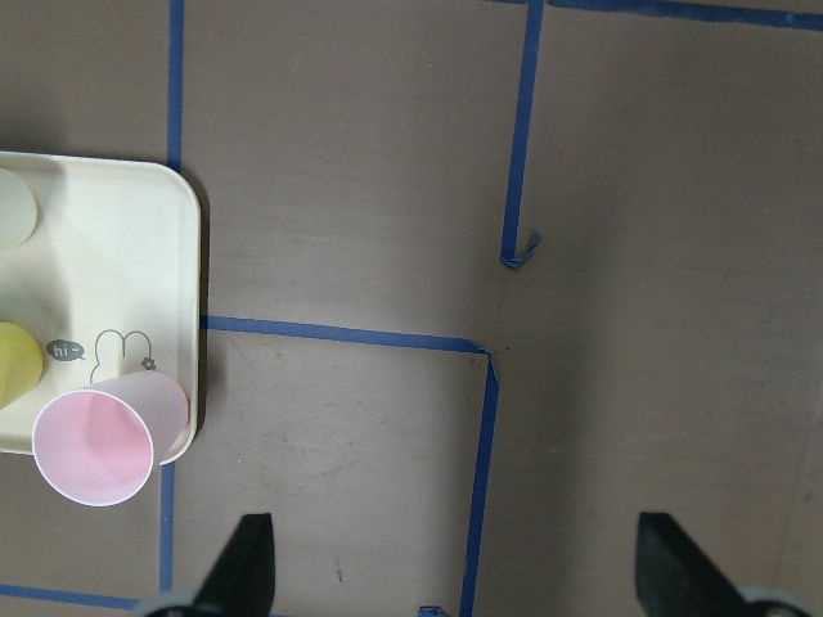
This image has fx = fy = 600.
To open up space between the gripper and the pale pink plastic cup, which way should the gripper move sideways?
right

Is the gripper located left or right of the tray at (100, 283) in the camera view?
right

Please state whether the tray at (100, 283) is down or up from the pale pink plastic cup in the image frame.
up

